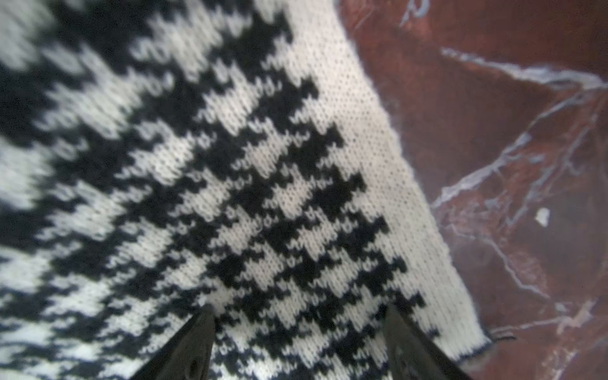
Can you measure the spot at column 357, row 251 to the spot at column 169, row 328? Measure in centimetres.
About 8.8cm
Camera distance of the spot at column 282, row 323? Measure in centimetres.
About 9.5cm
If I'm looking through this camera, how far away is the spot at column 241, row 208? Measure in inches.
About 3.2in
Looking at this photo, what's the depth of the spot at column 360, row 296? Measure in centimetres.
About 9.2cm
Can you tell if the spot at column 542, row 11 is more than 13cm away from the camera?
No
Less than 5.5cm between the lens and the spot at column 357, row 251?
No
